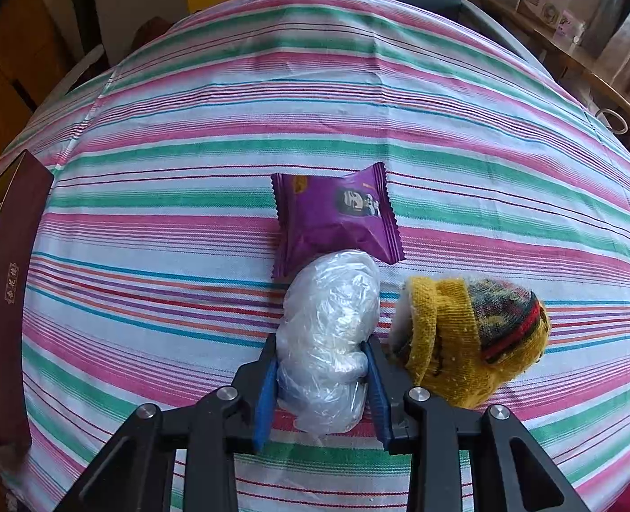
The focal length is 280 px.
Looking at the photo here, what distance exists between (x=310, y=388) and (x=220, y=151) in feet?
0.53

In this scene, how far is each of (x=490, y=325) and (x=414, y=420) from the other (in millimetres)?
43

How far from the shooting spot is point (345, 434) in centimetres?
10.7

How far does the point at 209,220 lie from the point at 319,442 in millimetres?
134

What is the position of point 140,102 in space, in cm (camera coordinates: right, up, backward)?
(-18.5, 16.6, -21.4)

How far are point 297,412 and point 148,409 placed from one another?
2.14 inches

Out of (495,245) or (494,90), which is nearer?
(495,245)

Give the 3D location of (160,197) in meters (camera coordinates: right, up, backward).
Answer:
(-0.105, 0.041, -0.163)

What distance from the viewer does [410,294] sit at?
0.10 m

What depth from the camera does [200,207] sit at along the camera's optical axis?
0.16 meters

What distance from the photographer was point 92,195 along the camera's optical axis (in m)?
0.17

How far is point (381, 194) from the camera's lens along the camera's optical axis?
0.13 metres

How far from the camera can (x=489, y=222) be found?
14.7cm

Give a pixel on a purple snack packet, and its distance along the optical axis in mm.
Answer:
(337, 215), 117 mm

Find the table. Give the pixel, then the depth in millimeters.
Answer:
(233, 113), 190 millimeters

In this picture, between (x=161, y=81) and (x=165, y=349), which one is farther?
(x=161, y=81)

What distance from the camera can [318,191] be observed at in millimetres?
122

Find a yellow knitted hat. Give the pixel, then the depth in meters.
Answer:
[471, 342], 0.083 meters

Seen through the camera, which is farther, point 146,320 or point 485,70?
point 485,70

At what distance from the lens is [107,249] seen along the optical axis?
14.9 cm
